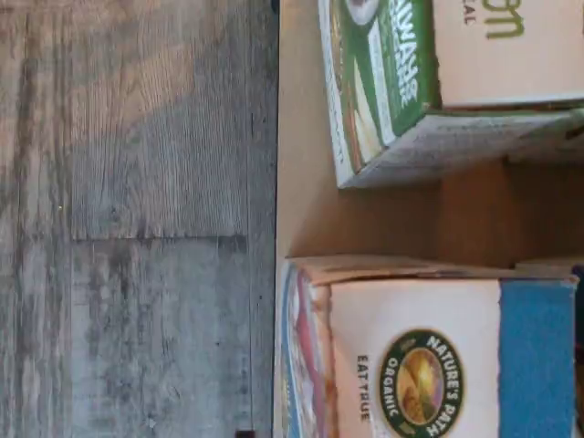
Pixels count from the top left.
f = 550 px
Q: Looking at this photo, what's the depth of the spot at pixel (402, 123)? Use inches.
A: 6.1 in, roughly.
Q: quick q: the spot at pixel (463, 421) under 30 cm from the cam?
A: yep
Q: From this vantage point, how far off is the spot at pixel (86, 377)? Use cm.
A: It's about 41.1 cm away.
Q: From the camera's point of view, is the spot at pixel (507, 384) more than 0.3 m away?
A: nope
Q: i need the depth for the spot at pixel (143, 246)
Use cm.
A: It's 41.4 cm away.
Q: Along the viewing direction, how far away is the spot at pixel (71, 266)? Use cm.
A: It's about 41.4 cm away.
